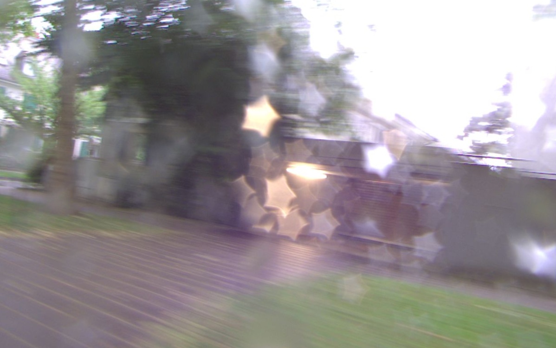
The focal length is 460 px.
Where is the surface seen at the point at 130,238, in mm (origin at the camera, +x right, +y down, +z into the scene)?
(-2981, 1276, 9824)

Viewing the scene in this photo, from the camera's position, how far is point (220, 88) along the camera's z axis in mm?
15572

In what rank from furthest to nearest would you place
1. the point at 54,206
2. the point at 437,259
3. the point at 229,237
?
the point at 229,237
the point at 54,206
the point at 437,259

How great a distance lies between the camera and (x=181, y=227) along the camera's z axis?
509 inches

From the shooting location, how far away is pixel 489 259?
30.6 feet

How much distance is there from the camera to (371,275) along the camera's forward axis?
8.75m

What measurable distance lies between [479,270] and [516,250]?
91 centimetres

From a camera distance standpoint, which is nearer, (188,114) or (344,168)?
(344,168)

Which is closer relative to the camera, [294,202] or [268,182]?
[268,182]

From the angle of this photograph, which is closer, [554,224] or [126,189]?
[554,224]

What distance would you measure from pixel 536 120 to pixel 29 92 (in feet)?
129

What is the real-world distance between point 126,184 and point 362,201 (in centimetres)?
935

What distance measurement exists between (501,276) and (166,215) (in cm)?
1075

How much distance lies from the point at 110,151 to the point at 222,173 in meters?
10.8

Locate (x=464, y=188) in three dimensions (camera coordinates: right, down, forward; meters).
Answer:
(4.20, 0.32, 9.85)

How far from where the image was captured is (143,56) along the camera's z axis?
16860 millimetres

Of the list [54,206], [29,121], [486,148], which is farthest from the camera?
[486,148]

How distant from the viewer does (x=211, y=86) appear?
13.9 metres

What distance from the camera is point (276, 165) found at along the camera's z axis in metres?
14.5

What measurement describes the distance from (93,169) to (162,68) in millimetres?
4976

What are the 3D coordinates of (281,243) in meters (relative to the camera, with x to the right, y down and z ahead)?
(0.11, 1.72, 11.76)

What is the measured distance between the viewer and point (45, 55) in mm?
16253

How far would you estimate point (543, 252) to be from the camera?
872 centimetres
